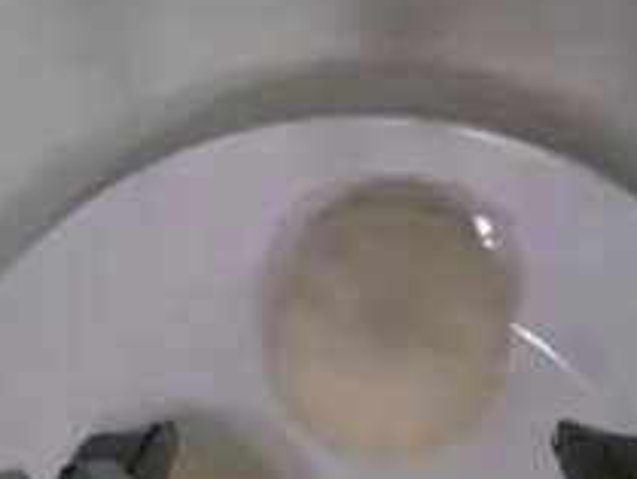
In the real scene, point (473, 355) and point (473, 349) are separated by 0.2 centimetres, point to point.
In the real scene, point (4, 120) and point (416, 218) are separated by 13.5 centimetres, point to point.
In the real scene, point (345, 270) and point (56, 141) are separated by 10.1 centimetres, point to point.
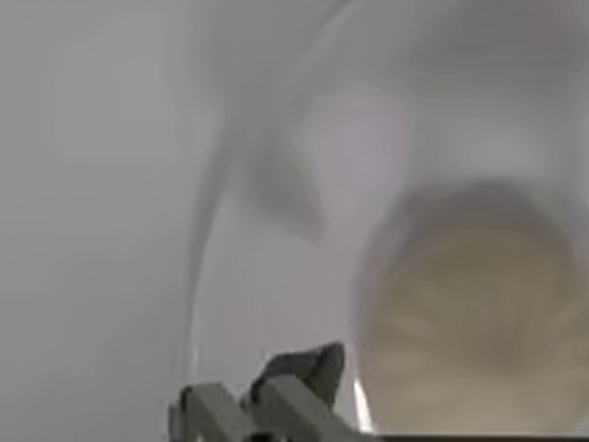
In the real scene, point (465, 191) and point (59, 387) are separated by 15.3 centimetres, point to point.
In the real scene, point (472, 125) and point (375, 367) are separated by 8.6 centimetres, point to point.
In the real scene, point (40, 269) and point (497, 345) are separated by 15.6 centimetres, point to point.
